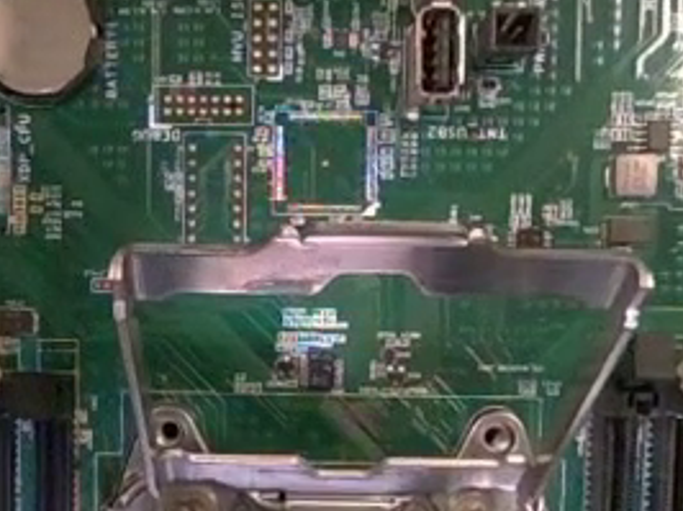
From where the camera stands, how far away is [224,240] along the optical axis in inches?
6.74

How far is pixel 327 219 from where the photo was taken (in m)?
0.173

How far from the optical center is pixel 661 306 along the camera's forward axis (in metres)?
0.177

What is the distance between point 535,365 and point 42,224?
0.284ft

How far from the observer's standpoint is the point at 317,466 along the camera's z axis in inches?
6.60

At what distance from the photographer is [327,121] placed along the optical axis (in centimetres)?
17.4

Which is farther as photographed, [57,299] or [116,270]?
[57,299]

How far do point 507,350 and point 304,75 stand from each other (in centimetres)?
5.7

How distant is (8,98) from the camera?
0.169 metres

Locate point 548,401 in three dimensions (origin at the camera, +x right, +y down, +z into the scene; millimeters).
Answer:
(35, 25, 174)

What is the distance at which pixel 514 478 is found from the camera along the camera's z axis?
170mm

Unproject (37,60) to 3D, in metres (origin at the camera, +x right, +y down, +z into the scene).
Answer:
(-0.050, -0.032, 0.165)

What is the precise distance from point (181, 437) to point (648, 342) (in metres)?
0.076

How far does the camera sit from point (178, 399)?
169mm

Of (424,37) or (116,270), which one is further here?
(424,37)

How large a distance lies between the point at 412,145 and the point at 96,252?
0.056 m

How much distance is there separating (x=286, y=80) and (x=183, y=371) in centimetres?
5.1

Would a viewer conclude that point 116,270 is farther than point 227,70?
No

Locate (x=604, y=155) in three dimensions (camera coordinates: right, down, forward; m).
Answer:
(0.043, -0.016, 0.178)

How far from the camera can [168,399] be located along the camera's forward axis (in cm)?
16.9

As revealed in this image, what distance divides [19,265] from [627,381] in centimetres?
10.0
